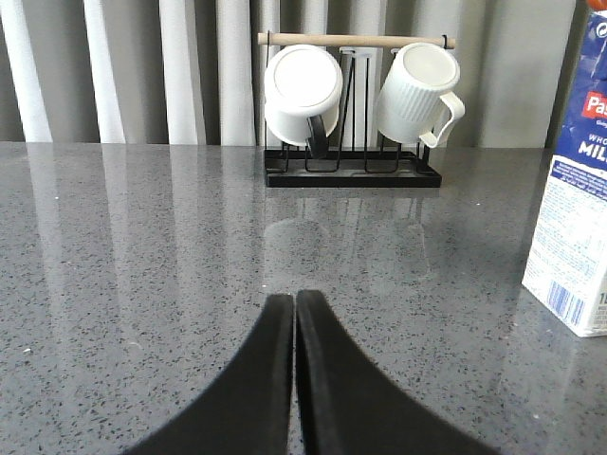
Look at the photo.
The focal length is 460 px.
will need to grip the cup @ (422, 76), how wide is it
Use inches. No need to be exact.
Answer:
Approximately 4 in.
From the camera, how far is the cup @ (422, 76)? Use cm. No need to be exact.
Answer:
Approximately 52 cm.
